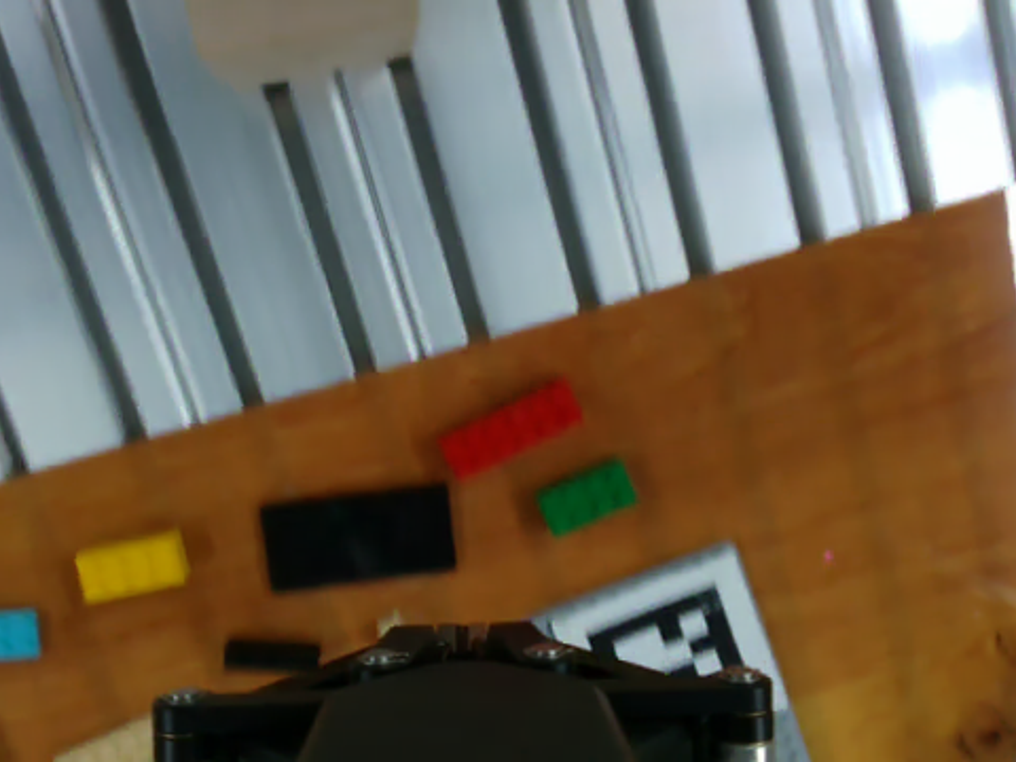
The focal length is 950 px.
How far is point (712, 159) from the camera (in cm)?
32.3
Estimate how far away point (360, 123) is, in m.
0.311
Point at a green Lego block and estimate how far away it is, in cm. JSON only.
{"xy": [595, 494], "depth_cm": 32.7}
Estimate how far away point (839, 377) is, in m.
0.339
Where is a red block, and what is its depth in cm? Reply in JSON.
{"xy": [542, 413], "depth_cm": 32.0}
